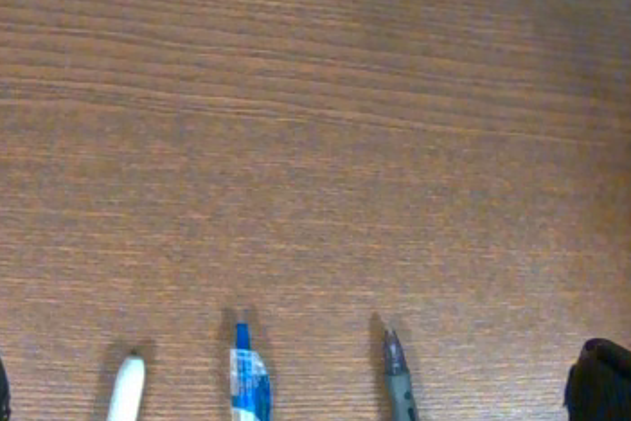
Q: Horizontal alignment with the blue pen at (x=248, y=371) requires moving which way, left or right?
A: Left
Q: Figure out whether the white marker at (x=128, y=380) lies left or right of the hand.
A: Left
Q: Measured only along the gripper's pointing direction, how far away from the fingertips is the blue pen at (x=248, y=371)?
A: Approximately 10.5 cm
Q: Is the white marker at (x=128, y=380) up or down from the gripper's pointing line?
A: Down
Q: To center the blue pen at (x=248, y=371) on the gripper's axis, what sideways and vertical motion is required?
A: 1.8 cm to the left, 10.6 cm down
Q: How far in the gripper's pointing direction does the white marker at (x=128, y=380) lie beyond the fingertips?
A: Approximately 9.9 cm
